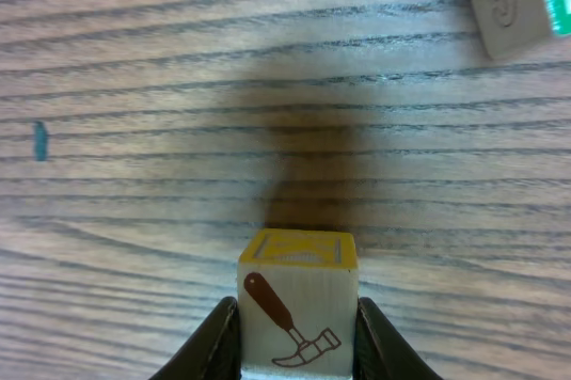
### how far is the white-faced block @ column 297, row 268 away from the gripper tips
2.0 centimetres.

